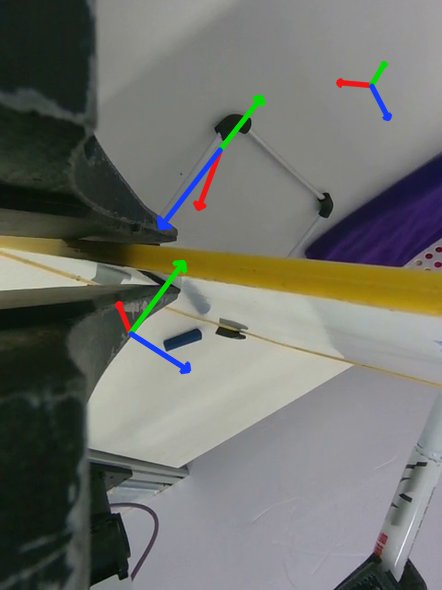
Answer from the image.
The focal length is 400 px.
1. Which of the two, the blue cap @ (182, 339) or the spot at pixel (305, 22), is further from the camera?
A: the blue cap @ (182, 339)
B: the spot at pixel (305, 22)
A: the blue cap @ (182, 339)
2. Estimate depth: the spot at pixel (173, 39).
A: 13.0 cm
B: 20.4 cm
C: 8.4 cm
B: 20.4 cm
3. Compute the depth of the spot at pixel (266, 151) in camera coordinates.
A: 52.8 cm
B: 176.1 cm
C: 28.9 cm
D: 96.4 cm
C: 28.9 cm
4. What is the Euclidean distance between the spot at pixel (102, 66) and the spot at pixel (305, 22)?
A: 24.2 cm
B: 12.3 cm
B: 12.3 cm
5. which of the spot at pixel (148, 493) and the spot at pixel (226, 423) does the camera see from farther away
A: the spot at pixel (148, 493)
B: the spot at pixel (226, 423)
A: the spot at pixel (148, 493)
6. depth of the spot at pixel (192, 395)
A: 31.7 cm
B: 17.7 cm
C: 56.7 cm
C: 56.7 cm
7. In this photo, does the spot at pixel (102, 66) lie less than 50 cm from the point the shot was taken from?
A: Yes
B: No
A: Yes
